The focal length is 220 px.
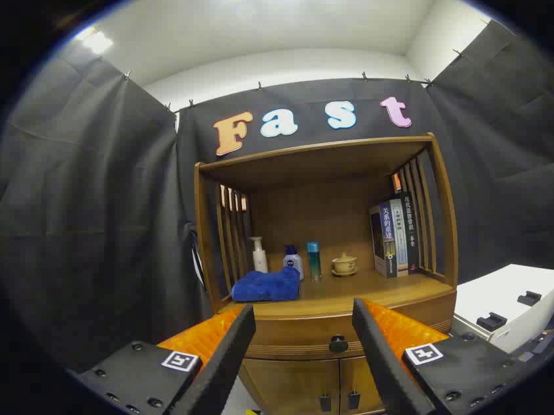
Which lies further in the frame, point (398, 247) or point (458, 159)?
point (458, 159)

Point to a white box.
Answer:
[508,304]

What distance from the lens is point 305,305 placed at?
0.455 meters

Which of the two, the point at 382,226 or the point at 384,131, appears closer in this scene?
the point at 382,226

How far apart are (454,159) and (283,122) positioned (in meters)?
1.313

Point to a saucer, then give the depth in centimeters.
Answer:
[344, 275], 67.1 centimeters

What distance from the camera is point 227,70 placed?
180.3 cm

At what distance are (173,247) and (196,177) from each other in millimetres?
869

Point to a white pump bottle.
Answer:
(259,255)

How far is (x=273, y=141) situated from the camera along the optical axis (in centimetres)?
144.2

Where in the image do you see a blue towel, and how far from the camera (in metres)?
(266, 286), 0.510 metres

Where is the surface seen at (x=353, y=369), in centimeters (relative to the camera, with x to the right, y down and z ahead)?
(15.9, 41.5, 32.5)

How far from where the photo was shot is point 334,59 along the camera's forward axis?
162.3cm

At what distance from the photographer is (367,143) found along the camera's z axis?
1.439 feet

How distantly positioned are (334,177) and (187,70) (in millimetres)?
2588

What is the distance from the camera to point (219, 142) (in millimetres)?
1525

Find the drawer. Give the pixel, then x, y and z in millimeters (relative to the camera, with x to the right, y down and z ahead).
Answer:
(308, 338), at (60, 320, 377)

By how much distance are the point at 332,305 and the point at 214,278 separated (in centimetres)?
28.3

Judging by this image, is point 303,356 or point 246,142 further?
point 246,142

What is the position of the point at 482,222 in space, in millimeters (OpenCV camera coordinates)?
(1423, 94, 987)

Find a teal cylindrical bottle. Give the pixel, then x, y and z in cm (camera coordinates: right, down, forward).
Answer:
(313, 260), at (12.4, 20.9, 71.3)

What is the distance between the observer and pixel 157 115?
52.08 inches

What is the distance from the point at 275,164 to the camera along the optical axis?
1.778ft
